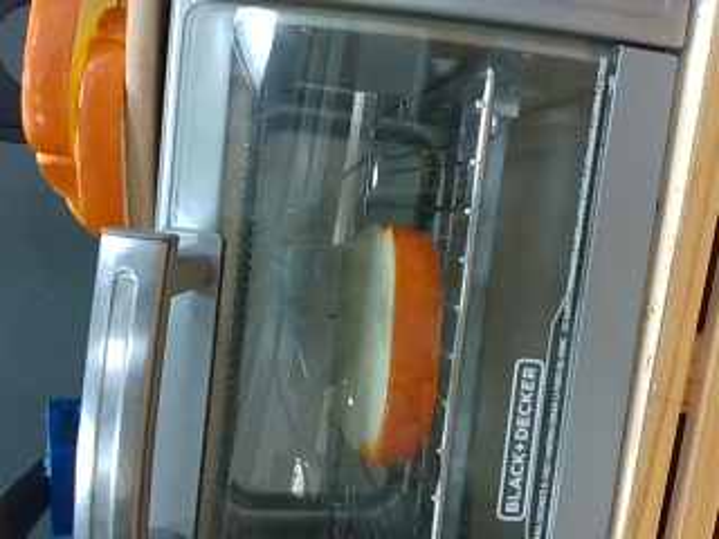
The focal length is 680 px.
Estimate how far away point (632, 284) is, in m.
0.253
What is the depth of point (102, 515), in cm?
20.8
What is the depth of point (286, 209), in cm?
27.5
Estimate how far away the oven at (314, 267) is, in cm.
23.2
